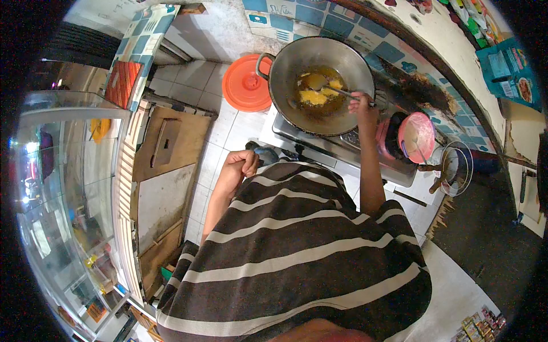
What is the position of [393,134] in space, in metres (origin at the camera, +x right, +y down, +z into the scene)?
(0.493, -0.173, 0.659)

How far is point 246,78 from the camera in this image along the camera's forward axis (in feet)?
2.992

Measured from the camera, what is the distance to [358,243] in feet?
0.711

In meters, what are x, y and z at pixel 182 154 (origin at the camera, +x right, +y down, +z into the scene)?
(-0.642, -0.118, 0.975)

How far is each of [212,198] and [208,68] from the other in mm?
1386

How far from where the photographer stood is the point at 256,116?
1310 mm

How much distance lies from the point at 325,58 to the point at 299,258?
2.160ft

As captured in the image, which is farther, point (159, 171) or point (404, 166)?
point (159, 171)

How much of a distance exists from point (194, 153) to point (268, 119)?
2.163ft

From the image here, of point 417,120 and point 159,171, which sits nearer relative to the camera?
point 417,120

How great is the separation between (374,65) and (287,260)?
0.795 meters

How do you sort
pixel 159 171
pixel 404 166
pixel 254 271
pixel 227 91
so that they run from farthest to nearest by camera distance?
pixel 227 91, pixel 159 171, pixel 404 166, pixel 254 271

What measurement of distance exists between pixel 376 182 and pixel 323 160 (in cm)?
44.9

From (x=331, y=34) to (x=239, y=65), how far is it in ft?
1.944

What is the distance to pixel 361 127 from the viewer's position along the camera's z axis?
386 millimetres

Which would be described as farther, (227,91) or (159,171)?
(227,91)

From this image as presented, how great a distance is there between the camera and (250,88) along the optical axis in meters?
0.949

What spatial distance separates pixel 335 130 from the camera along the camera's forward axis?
0.645 m

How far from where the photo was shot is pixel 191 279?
192 mm

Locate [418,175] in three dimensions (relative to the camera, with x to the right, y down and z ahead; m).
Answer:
(0.816, 0.013, 0.826)

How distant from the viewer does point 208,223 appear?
35.1 centimetres

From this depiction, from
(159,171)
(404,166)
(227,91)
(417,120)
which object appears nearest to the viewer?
(417,120)

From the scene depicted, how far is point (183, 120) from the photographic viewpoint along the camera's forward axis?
0.832 metres
